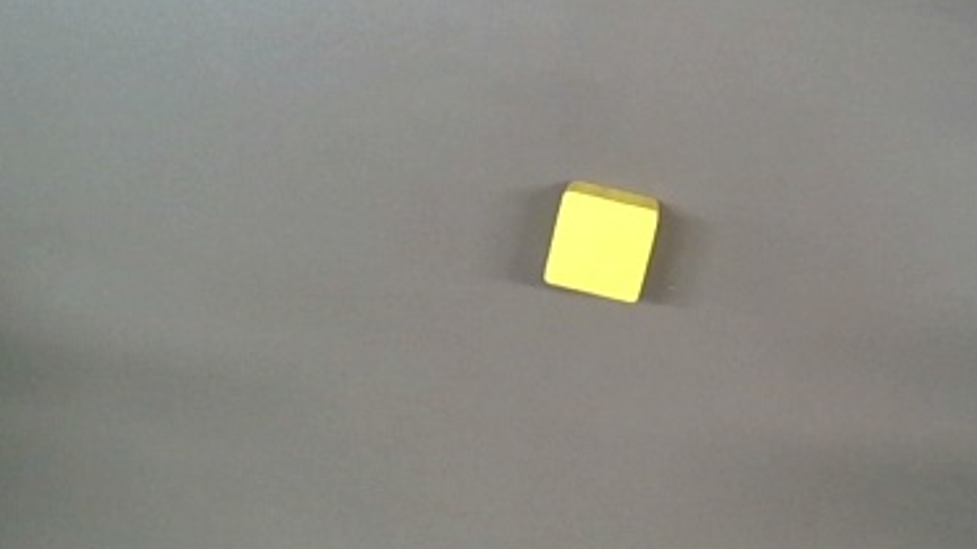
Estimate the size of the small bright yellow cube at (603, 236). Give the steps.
Real span ≈ 5.4 cm
Endpoints: (591, 291), (614, 189)
Span in the image = √((614 − 591)² + (291 − 189)²) = 105 px
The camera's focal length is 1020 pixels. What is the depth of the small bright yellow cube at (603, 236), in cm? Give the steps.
Depth = focal length × real span ÷ span in the image = 1020 × 5.4 ÷ 105 = 52.5 cm
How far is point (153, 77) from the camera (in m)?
0.561
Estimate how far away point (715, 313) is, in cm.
57.1
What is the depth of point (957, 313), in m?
0.565
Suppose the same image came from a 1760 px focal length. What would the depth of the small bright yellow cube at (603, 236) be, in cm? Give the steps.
Depth = focal length × real span ÷ span in the image = 1760 × 5.4 ÷ 105 = 90.5 cm
